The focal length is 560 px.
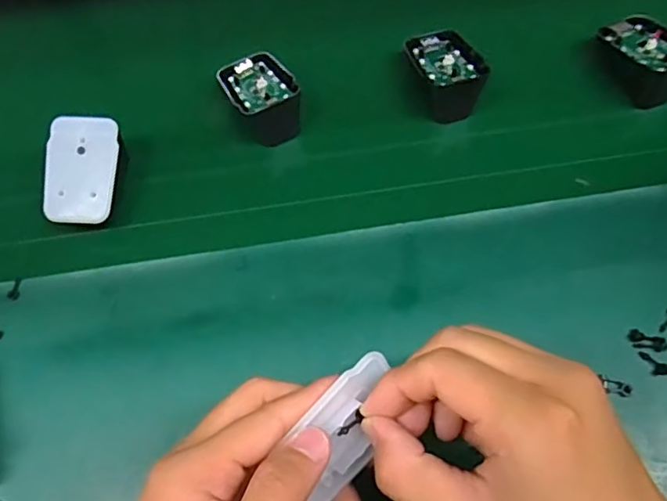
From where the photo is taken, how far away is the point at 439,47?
0.411 m

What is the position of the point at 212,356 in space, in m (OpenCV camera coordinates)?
(-0.072, 0.063, 0.334)

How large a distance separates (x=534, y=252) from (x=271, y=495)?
0.230 m

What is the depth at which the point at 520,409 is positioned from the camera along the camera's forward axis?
0.188 meters

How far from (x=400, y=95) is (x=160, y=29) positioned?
20.2cm

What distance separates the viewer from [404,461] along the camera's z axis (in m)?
0.218

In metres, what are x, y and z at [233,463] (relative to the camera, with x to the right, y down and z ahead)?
(-0.038, 0.081, 0.213)

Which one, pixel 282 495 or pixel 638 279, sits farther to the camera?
pixel 638 279

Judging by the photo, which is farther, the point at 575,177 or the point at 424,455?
the point at 575,177

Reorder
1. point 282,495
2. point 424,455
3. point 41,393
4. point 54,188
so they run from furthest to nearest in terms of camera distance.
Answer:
point 54,188, point 41,393, point 424,455, point 282,495

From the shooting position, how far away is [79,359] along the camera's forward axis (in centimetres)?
33.5

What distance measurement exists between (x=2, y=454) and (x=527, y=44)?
459 millimetres

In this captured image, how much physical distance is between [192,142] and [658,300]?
0.329m

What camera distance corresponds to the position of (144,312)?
0.346m

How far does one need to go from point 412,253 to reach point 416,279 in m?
0.018

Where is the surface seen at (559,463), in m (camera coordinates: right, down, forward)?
(0.073, 0.069, 0.181)

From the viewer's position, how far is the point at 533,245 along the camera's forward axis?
0.354 meters

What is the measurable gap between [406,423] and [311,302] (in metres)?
0.120

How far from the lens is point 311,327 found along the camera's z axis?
33.5cm

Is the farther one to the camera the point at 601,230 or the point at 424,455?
the point at 601,230

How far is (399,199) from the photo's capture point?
0.380m

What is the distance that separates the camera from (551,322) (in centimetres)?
33.7

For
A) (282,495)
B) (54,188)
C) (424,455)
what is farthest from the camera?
(54,188)
